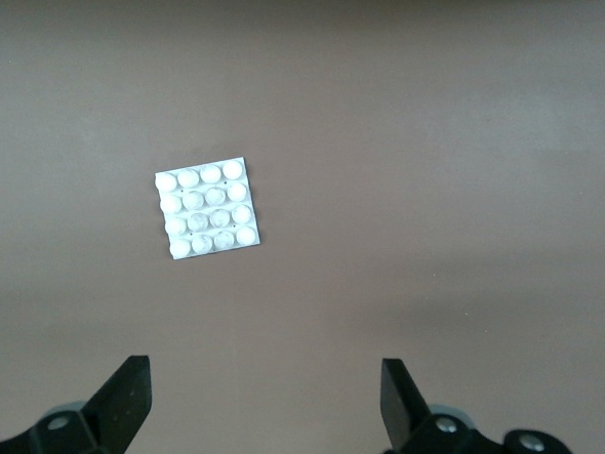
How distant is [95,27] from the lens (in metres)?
0.543

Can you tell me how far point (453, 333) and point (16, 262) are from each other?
0.660 meters

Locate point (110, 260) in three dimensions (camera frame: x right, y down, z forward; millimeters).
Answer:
(-283, 50, 577)

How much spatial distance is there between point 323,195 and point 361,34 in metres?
0.234

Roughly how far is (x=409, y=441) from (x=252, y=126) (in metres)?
0.511

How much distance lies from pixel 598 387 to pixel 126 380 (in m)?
0.738

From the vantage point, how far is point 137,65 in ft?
1.807

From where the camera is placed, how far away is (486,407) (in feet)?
2.028

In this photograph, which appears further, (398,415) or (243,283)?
(243,283)

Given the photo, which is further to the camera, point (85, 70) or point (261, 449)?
point (261, 449)

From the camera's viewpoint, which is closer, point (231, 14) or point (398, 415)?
point (398, 415)

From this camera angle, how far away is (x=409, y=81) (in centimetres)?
56.6

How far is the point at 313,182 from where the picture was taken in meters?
0.576

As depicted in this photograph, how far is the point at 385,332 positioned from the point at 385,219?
0.171 meters

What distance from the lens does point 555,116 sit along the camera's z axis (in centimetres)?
57.8

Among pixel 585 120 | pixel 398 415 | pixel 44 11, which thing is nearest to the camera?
pixel 398 415

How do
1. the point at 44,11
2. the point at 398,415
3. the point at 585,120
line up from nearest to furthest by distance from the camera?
the point at 398,415
the point at 44,11
the point at 585,120

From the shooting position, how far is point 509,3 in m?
0.561

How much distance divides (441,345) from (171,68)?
56.9cm

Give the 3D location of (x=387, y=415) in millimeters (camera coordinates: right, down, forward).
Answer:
(29, 65, 138)

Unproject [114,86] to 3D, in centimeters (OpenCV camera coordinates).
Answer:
(-26.7, -19.9, 55.2)

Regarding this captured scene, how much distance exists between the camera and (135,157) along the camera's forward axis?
1.849 feet

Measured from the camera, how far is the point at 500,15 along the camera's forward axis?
56.2cm
